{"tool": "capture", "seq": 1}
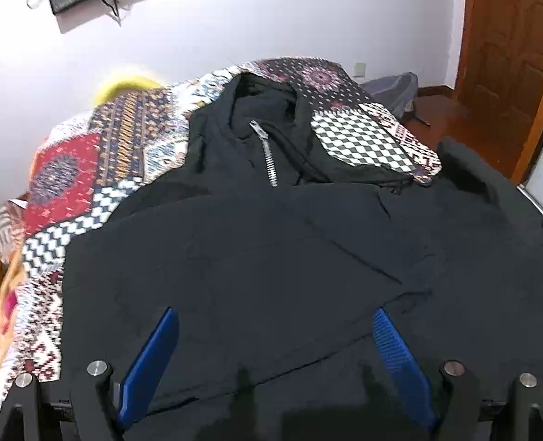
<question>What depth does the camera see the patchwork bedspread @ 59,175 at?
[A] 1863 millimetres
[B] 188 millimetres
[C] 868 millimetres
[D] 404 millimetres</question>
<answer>D</answer>
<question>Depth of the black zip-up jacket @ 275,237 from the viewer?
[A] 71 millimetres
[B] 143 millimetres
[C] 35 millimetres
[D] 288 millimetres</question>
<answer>D</answer>
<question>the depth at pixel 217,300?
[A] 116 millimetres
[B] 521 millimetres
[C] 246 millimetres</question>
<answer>C</answer>
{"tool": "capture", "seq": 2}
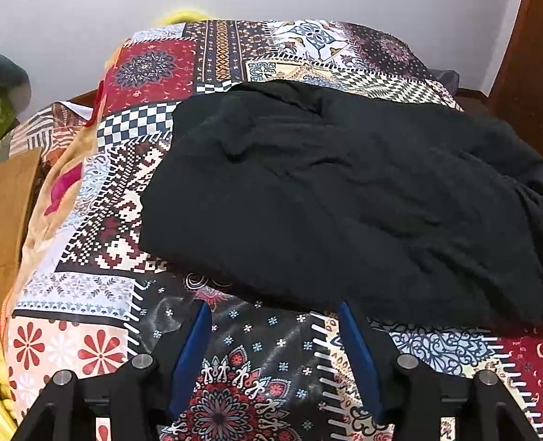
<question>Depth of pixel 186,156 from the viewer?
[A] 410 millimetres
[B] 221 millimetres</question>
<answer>B</answer>
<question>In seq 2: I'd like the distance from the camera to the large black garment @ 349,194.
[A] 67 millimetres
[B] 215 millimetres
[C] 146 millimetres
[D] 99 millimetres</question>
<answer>B</answer>
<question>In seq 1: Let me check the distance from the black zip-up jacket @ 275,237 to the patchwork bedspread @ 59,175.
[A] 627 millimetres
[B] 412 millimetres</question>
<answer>B</answer>
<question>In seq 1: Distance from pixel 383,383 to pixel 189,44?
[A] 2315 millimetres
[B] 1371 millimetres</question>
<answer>B</answer>
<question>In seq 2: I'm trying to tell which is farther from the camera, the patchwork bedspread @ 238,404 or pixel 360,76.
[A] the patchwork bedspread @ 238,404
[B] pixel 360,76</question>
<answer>B</answer>
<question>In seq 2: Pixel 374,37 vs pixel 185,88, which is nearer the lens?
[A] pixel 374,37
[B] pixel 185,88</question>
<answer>B</answer>
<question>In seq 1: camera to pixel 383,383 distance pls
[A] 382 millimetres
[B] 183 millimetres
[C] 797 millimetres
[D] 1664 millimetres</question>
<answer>B</answer>
